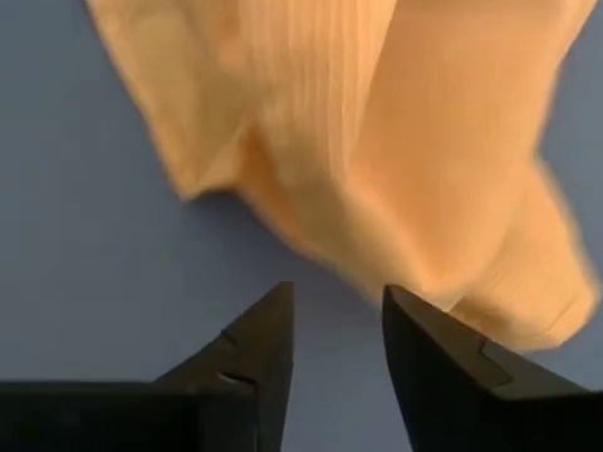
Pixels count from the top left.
the point at (231,265) depth estimate: 0.20 m
nearer of the point at (160,263) and the point at (456,347): The point at (456,347)
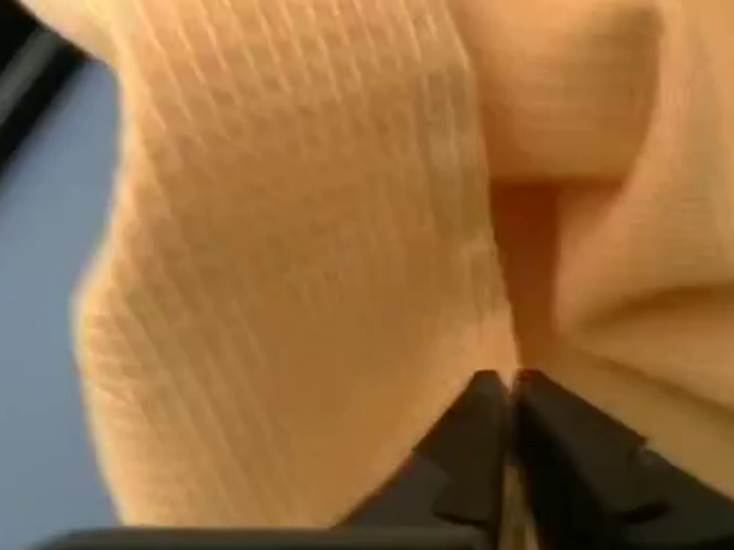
the point at (590,468) depth estimate: 0.07 m
nearer of the point at (4,511) and the point at (733,293): The point at (733,293)
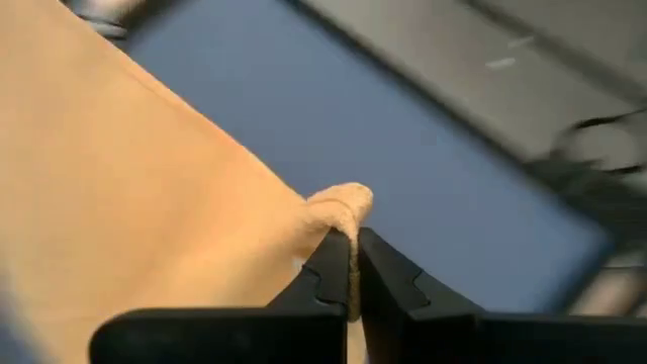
the point at (586,80) depth estimate: 0.52 m
nearer of the point at (353,18) and the point at (285,145): The point at (285,145)
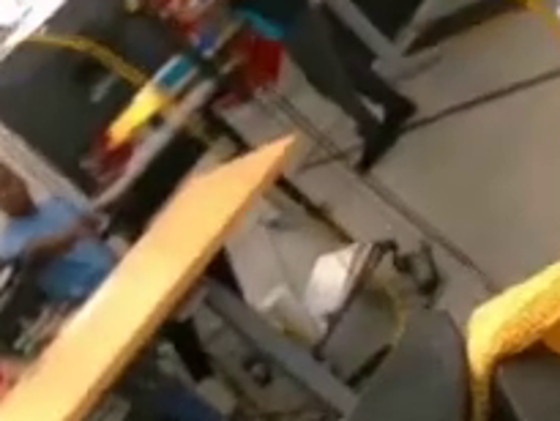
the point at (370,140) depth estimate: 4.27 m
nearer of the point at (58,148) and the point at (143,411): The point at (143,411)
